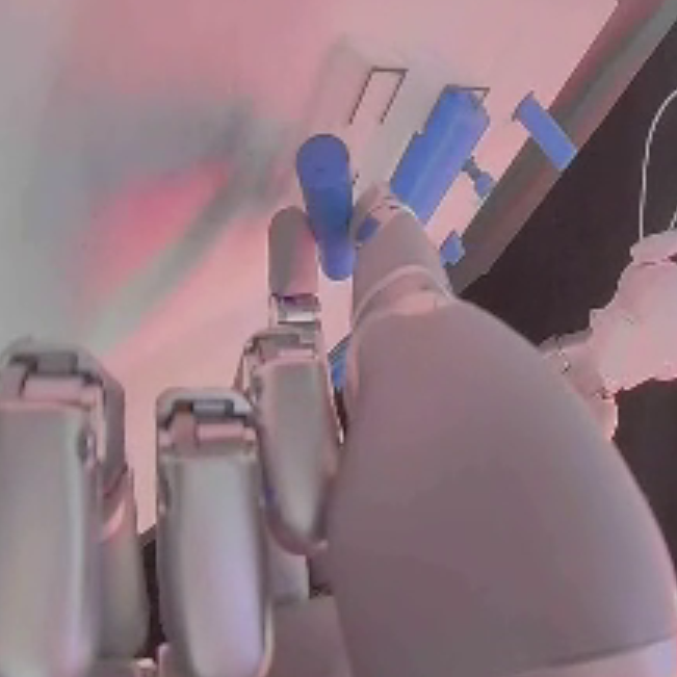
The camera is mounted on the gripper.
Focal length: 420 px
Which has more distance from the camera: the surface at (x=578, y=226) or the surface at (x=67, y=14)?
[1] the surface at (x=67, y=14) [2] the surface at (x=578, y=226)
2
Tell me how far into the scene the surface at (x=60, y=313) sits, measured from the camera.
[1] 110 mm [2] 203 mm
1
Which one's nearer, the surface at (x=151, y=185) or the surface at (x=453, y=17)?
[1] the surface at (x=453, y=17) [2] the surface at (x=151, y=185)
2
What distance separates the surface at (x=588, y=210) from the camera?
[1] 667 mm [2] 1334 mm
1
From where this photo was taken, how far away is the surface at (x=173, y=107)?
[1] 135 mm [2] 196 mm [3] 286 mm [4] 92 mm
4
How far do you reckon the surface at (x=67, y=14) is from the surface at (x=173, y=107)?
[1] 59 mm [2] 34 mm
2
